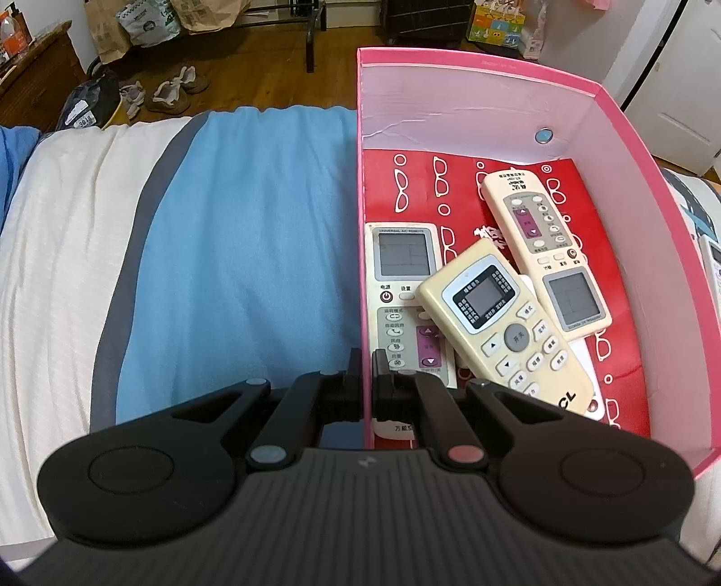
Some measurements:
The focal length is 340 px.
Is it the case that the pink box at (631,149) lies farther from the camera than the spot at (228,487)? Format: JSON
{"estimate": true}
